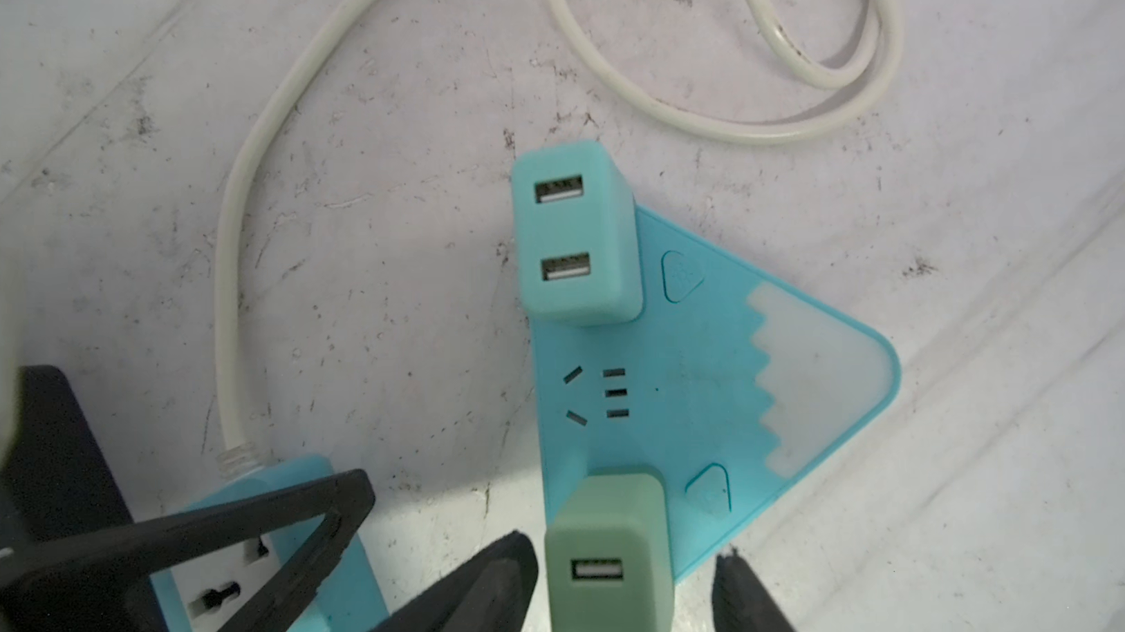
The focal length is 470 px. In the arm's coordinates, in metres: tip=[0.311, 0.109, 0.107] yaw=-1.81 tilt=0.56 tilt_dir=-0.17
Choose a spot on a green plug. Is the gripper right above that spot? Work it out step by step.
Green plug: pixel (608, 605)
Going straight down, the gripper lands at: (610, 554)
Error right in the picture ≈ -0.002 m
Error up in the picture ≈ -0.011 m
Picture right, in the arm's axes = (cos(yaw), sin(yaw)) = (cos(-1.81), sin(-1.81)) = (-0.237, -0.972)
Picture up, in the arm's axes = (-sin(yaw), cos(yaw)) = (0.972, -0.237)
Move = error right × picture right + error up × picture up = -0.002 × (-0.237, -0.972) + (-0.011) × (0.972, -0.237) = (-0.010, 0.005) m
New position = tip + move = (0.311, 0.109) + (-0.010, 0.005) = (0.301, 0.114) m
Length of the move = √((-0.010)² + 0.005²) = 0.011 m
Lined up (within 0.02 m)? 0.011 < 0.02, so yes
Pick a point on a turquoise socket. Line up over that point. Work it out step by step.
Turquoise socket: pixel (675, 382)
Going straight down, the gripper lands at: (610, 554)
Error right in the picture ≈ 0.019 m
Error up in the picture ≈ 0.036 m
Picture right, in the arm's axes = (cos(yaw), sin(yaw)) = (cos(-1.81), sin(-1.81)) = (-0.237, -0.972)
Picture up, in the arm's axes = (-sin(yaw), cos(yaw)) = (0.972, -0.237)
Move = error right × picture right + error up × picture up = 0.019 × (-0.237, -0.972) + 0.036 × (0.972, -0.237) = (0.030, -0.027) m
New position = tip + move = (0.311, 0.109) + (0.030, -0.027) = (0.341, 0.082) m
Length of the move = √(0.030² + (-0.027)²) = 0.040 m
Already lined up (within 0.02 m)? 0.040 ≥ 0.02, so no
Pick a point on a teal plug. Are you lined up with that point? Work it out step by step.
Teal plug: pixel (574, 239)
Going straight down, the gripper lands at: (610, 554)
Error right in the picture ≈ -0.009 m
Error up in the picture ≈ 0.069 m
Picture right, in the arm's axes = (cos(yaw), sin(yaw)) = (cos(-1.81), sin(-1.81)) = (-0.237, -0.972)
Picture up, in the arm's axes = (-sin(yaw), cos(yaw)) = (0.972, -0.237)
Move = error right × picture right + error up × picture up = -0.009 × (-0.237, -0.972) + 0.069 × (0.972, -0.237) = (0.069, -0.008) m
New position = tip + move = (0.311, 0.109) + (0.069, -0.008) = (0.380, 0.101) m
Length of the move = √(0.069² + (-0.008)²) = 0.069 m
Lined up (within 0.02 m)? 0.069 ≥ 0.02, so no
